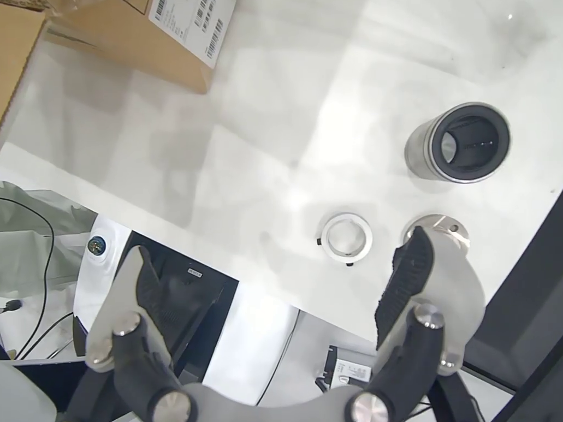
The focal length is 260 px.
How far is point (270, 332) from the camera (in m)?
0.627
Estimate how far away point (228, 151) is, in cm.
27.4
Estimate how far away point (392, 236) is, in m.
0.255
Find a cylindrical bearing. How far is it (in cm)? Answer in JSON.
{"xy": [461, 147], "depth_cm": 20.8}
